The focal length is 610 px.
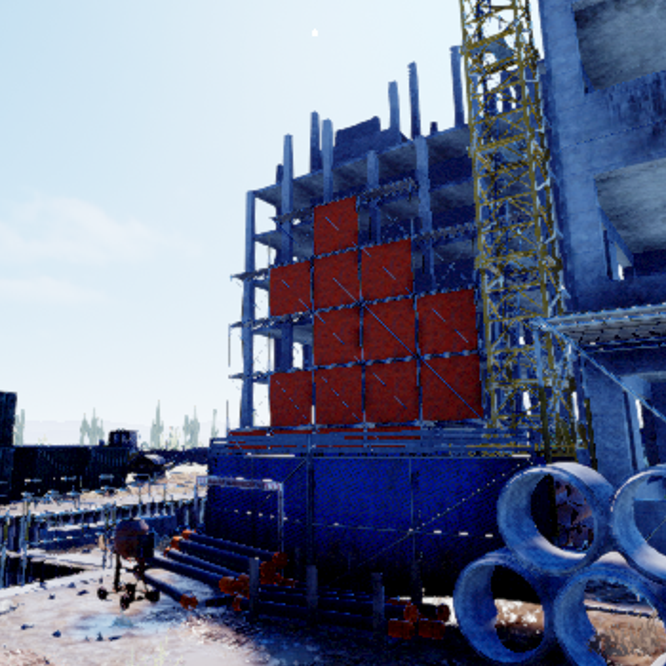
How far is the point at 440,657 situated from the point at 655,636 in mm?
2480

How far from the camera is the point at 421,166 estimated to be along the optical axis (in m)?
42.2

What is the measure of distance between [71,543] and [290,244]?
115 ft

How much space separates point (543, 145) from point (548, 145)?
54.2 ft

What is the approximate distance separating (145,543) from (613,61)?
15.9 metres

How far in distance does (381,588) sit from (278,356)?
44300 millimetres

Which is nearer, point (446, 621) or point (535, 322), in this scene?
point (446, 621)

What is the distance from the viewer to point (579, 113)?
41.1 ft

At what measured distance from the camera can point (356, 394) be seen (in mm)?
40302

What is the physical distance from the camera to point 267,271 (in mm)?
47281

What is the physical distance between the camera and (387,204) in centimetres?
4390

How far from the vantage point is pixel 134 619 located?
9.40 m

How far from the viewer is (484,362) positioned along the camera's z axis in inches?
1526

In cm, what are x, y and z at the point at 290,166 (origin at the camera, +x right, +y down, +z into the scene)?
(-359, -1384, 4937)

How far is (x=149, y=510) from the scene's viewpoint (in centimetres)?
2906

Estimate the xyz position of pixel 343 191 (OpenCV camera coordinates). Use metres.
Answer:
(0.82, -12.11, 50.89)

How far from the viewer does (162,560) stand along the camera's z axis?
12.2m

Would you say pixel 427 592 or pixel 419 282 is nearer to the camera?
pixel 427 592

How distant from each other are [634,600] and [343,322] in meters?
32.8

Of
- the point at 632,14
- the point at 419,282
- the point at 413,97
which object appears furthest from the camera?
the point at 413,97

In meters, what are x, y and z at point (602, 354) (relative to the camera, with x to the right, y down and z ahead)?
(5.07, 0.37, 11.71)

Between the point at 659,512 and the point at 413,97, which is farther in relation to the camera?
the point at 413,97

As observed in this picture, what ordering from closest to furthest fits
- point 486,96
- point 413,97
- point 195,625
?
1. point 195,625
2. point 486,96
3. point 413,97
